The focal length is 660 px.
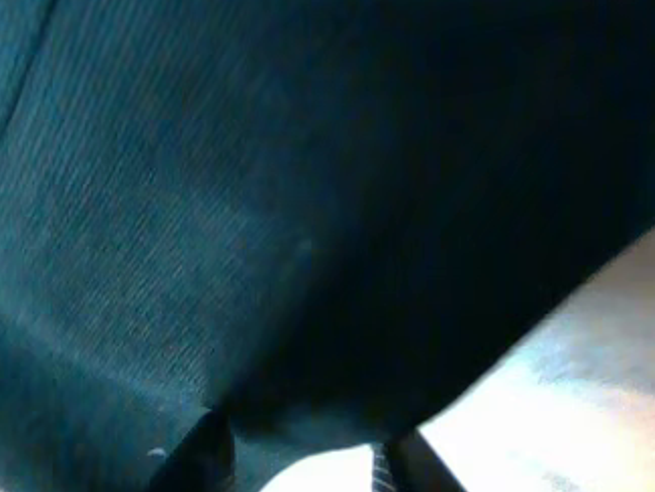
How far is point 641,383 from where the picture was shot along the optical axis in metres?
0.103

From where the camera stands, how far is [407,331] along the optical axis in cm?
11.1

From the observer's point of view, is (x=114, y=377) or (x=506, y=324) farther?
(x=114, y=377)

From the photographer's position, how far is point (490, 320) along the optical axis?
0.105m

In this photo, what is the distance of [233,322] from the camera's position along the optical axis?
0.120 meters

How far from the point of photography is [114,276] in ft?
0.408

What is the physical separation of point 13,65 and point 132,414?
7.6cm

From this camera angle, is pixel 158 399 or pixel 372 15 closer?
pixel 372 15

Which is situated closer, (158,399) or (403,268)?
(403,268)

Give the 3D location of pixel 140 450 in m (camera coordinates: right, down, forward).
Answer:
(-0.042, 0.046, 0.147)

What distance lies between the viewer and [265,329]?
119mm

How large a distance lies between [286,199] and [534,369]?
0.048 metres

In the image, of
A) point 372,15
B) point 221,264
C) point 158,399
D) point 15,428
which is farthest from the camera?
point 15,428

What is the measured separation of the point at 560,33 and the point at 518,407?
61 millimetres

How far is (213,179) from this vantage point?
4.24 inches

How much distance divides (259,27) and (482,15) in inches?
1.23

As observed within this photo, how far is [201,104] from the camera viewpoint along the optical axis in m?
0.102

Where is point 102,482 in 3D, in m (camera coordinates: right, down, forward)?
(-0.054, 0.056, 0.156)

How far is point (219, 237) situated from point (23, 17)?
0.048 metres

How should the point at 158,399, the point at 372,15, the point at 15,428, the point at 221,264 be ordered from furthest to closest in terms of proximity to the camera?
the point at 15,428
the point at 158,399
the point at 221,264
the point at 372,15

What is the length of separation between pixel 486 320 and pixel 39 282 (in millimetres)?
87

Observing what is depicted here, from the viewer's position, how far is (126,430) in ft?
0.475

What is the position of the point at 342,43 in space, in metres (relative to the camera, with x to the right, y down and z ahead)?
(0.002, -0.028, 0.091)
